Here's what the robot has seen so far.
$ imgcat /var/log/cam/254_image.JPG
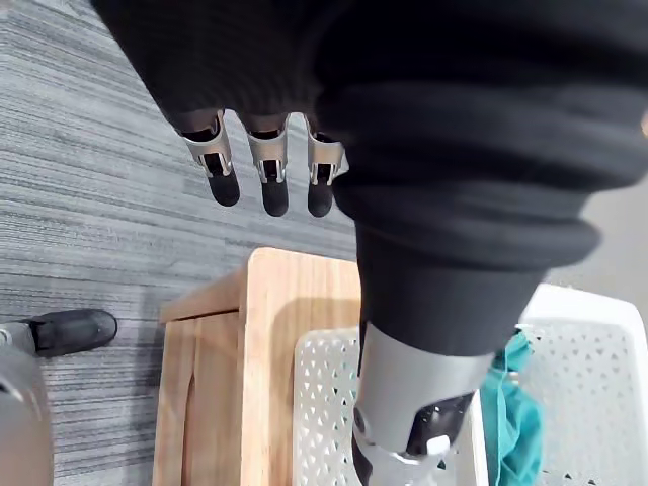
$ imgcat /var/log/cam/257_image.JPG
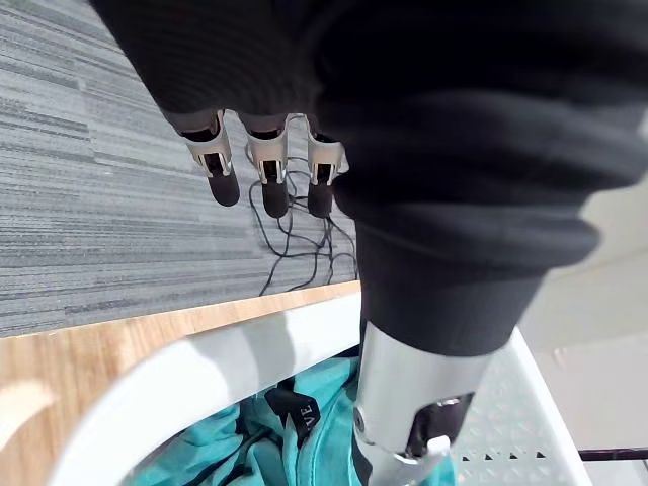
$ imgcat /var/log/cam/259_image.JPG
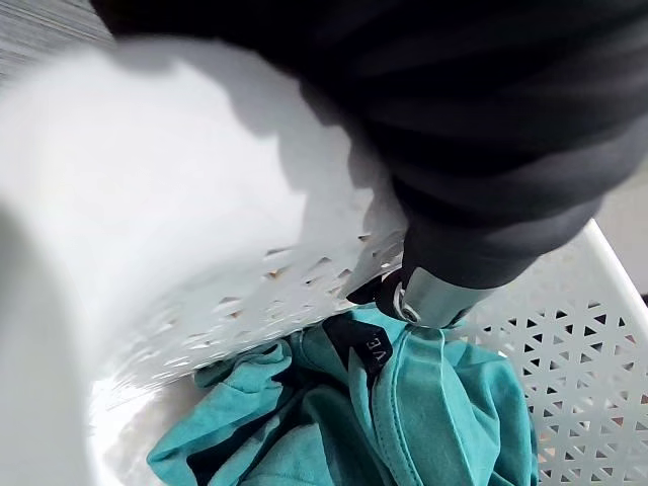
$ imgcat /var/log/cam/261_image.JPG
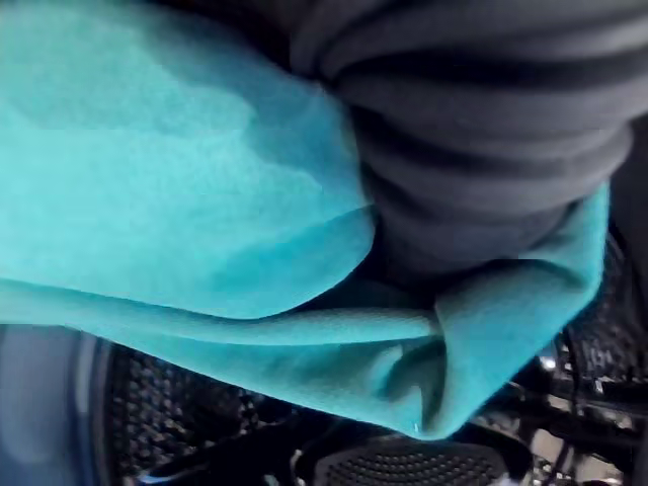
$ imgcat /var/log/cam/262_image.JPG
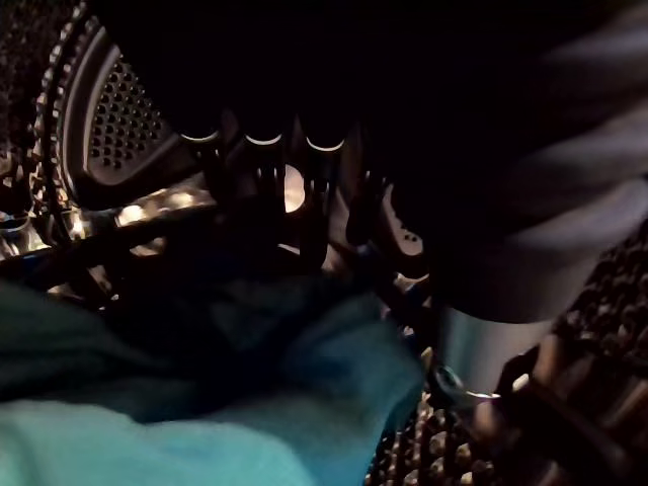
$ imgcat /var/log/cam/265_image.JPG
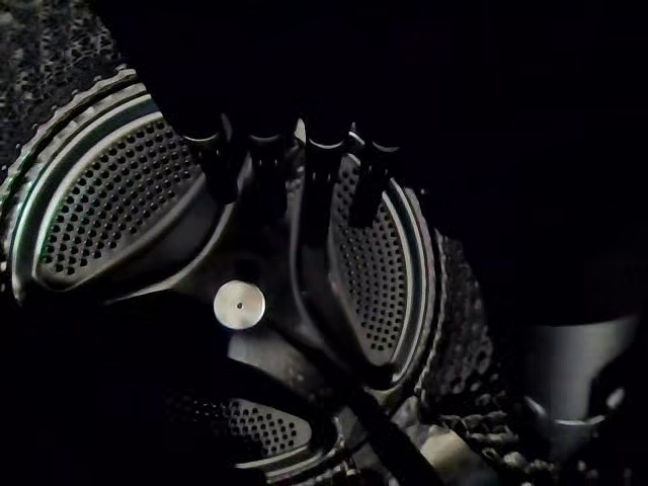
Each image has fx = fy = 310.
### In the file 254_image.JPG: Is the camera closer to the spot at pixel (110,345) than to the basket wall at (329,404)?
No

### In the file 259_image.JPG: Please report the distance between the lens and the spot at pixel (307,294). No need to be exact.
Somewhere near 11 cm.

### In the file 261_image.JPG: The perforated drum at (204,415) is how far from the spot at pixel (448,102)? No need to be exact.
12 cm

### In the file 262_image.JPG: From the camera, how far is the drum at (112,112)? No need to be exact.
About 40 cm from the camera.

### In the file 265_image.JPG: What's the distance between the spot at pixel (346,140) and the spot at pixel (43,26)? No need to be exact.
Estimated: 38 cm.

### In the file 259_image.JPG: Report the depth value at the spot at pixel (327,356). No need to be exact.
16 cm from the camera.

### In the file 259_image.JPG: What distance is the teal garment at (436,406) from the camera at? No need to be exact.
It's 14 cm away.

